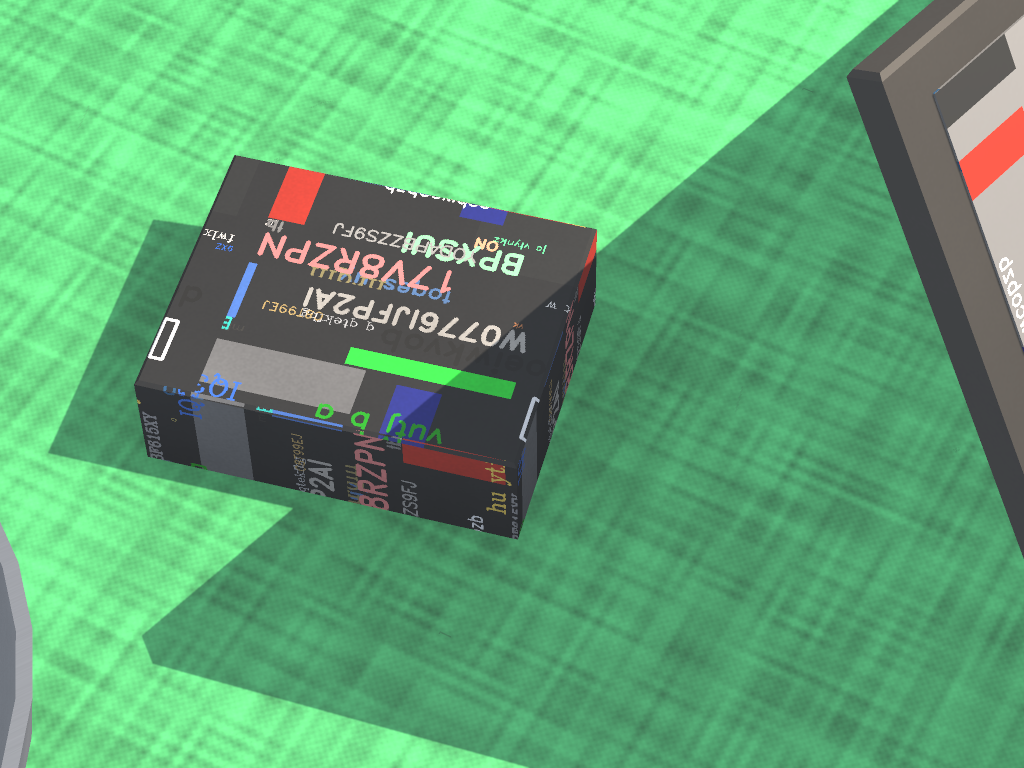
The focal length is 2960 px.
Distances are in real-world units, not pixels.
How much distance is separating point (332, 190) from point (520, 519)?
0.09 m

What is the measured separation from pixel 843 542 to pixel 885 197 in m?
0.10

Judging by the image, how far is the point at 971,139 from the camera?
0.48 meters

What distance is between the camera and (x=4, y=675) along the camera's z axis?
55.5cm

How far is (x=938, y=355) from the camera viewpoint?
0.66 metres

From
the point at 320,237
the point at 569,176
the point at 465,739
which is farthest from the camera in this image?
the point at 569,176

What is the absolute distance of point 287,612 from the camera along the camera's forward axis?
61.7cm

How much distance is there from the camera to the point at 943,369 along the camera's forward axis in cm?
65.3

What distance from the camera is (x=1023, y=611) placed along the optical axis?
0.61m

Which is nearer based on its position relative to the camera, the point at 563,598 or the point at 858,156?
the point at 563,598

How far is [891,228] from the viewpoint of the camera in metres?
0.68

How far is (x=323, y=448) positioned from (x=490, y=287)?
0.166ft

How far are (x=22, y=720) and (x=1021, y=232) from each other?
0.19 meters

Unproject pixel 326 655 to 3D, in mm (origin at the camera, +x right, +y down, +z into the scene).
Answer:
(-38, 56, 610)

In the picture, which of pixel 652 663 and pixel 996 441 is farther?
pixel 652 663

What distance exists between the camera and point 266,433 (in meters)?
0.62

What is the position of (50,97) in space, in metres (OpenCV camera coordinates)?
(-0.110, -0.068, 0.703)
